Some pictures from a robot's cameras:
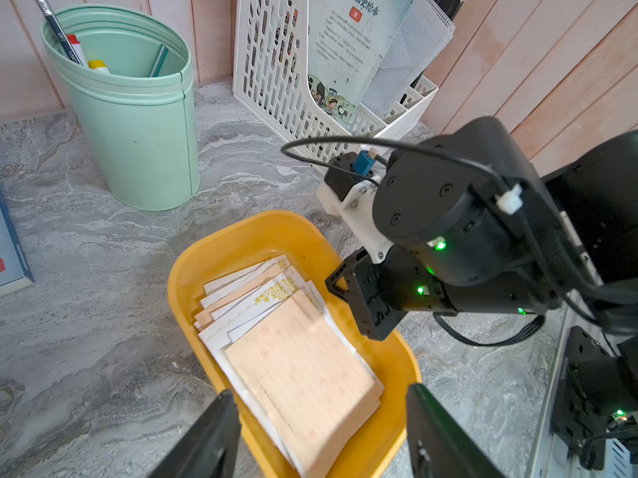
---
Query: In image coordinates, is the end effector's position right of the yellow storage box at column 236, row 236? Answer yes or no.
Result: yes
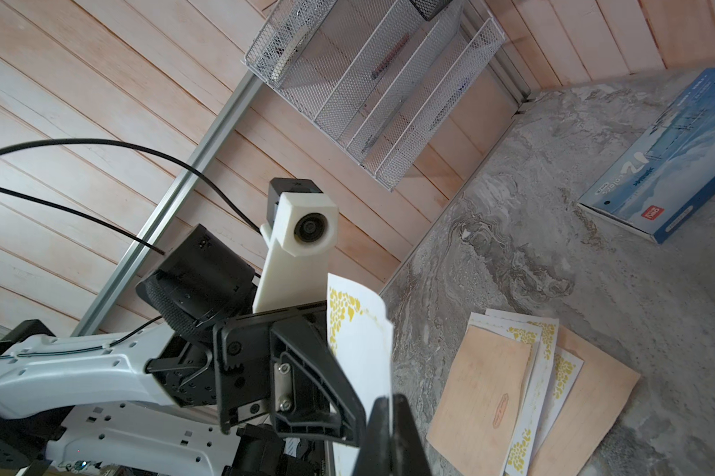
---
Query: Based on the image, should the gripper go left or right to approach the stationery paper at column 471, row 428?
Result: right
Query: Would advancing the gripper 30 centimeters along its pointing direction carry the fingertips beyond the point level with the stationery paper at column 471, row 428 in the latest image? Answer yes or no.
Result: yes
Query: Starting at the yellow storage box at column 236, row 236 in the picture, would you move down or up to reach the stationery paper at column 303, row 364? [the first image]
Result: down
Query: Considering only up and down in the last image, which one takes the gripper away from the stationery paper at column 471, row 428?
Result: up
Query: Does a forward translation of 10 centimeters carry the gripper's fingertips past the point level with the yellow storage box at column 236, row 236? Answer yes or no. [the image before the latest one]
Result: no
